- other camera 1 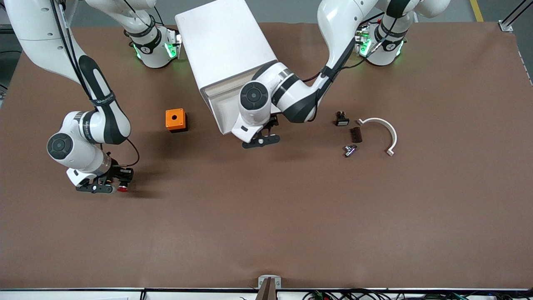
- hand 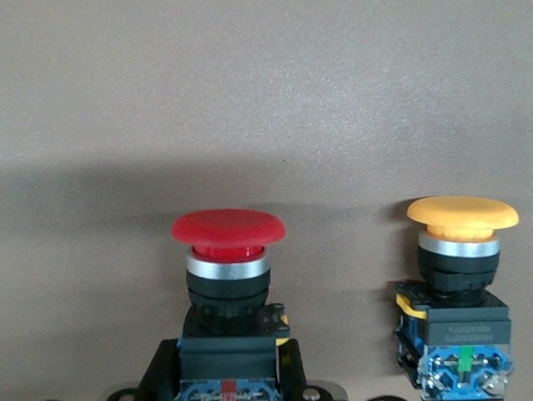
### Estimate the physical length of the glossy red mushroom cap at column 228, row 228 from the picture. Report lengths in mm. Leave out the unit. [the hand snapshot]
36

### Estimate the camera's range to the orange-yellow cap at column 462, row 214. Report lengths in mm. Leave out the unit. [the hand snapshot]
150

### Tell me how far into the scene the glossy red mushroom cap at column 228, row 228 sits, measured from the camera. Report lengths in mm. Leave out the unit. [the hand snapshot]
134

